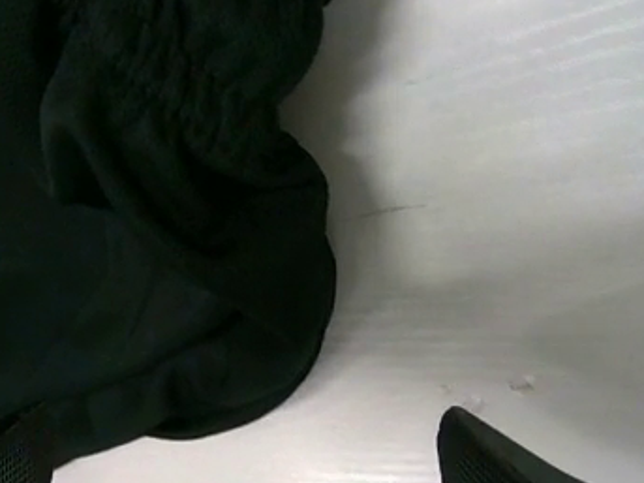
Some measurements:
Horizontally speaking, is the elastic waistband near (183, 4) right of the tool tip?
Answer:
No
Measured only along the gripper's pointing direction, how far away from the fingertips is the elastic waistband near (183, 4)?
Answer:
5.0 cm
